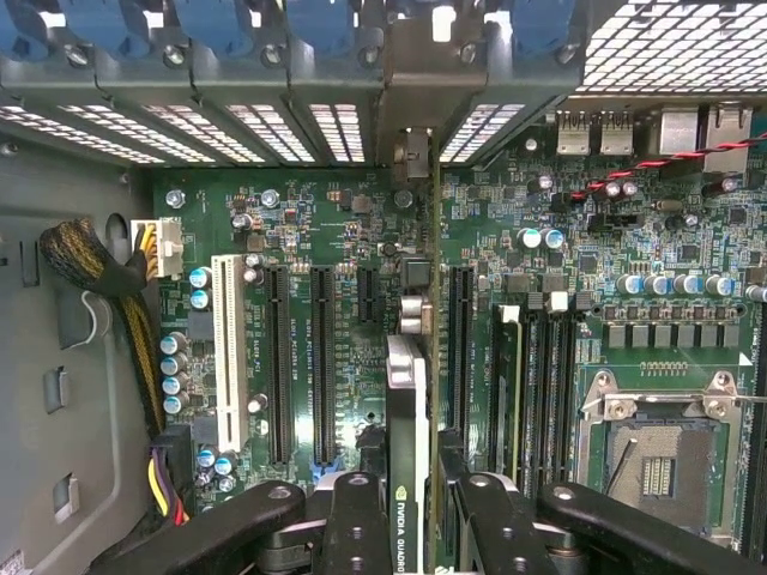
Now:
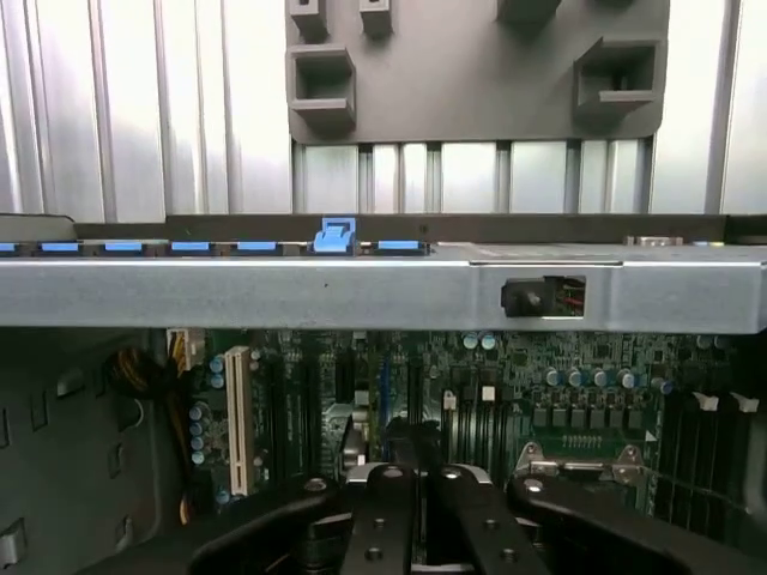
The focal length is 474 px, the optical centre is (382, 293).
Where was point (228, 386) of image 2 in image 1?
[215, 302]
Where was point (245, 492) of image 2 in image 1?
[237, 448]
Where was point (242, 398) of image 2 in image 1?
[234, 319]
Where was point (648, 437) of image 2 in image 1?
[743, 361]
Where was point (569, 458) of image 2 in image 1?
[649, 389]
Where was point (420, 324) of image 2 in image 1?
moved
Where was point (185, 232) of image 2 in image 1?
hidden
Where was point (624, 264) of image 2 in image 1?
moved
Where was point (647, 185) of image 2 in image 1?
hidden
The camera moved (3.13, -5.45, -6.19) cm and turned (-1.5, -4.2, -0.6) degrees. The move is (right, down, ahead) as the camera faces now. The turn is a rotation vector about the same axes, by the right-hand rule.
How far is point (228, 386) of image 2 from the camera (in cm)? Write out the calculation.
Same point in image 1: (215, 302)
Lens distortion: small
Corrected for the turn = (215, 302) rotated by (1.5, 4.2, 0.6) degrees = (253, 288)
Shift in y = 288 - 386 = -98 px
Pixels from centre = 288 - 293 = -5 px
Depth = (focal length * move down - pixels from centre * move ahead) / shift = (474 * (-5.45) - (-5) * (-6.19)) / (-98) = (-2583.3 - 30.95) / (-98) = -2614.25 / (-98) = 26.7 cm
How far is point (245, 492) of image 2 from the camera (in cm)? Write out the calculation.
Same point in image 1: (237, 448)
Lens distortion: small
Corrected for the turn = (237, 448) rotated by (1.5, 4.2, 0.6) degrees = (274, 430)
Shift in y = 430 - 492 = -62 px
Pixels from centre = 430 - 293 = 137 px
Depth = (focal length * move down - pixels from centre * move ahead) / shift = (474 * (-5.45) - 137 * (-6.19)) / (-62) = (-2583.3 - (-848.03)) / (-62) = -1735.27 / (-62) = 28.0 cm
